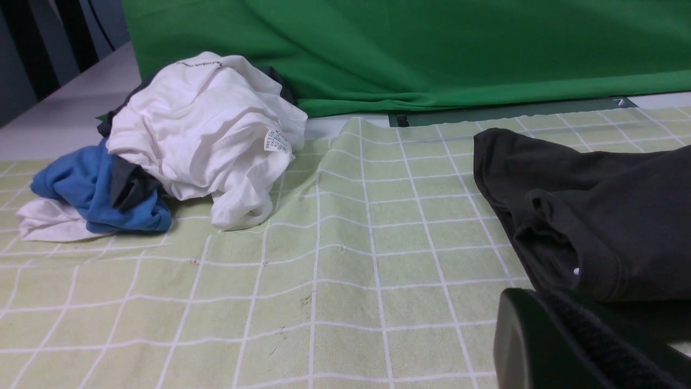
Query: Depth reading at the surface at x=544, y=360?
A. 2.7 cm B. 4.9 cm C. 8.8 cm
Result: C. 8.8 cm
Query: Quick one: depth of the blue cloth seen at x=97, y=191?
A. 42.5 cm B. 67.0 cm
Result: A. 42.5 cm
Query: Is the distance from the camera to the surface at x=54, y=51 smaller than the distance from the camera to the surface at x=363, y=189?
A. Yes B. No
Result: B. No
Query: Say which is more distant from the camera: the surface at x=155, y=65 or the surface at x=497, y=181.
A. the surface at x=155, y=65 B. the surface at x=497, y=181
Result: A. the surface at x=155, y=65
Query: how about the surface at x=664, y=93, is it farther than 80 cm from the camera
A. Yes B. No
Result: B. No
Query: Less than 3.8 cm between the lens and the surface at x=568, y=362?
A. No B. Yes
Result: A. No
